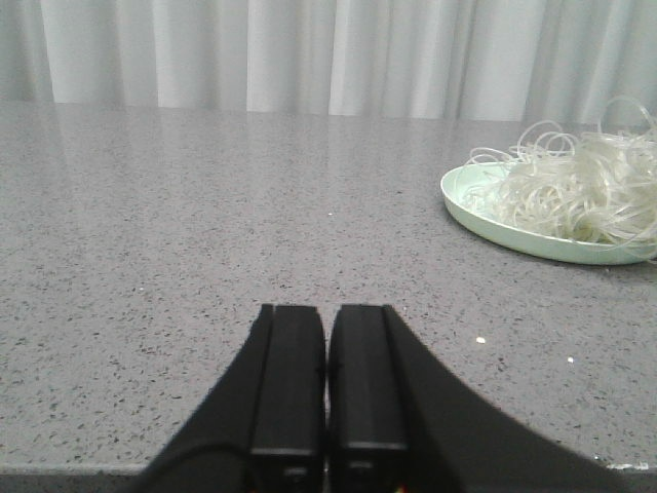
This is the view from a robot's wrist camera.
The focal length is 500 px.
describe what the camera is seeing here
A speckled grey tabletop with a pale green plate of translucent strands on the right, a whitish curtain-like backdrop behind, and black gripper fingers at the bottom.
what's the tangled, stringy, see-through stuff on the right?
It looks like a pile of thin translucent noodles or noodle-like strands.
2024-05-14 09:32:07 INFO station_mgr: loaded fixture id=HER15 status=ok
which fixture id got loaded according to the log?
HER15
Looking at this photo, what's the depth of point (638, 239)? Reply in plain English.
The camera is 32.8 cm from point (638, 239).
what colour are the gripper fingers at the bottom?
black
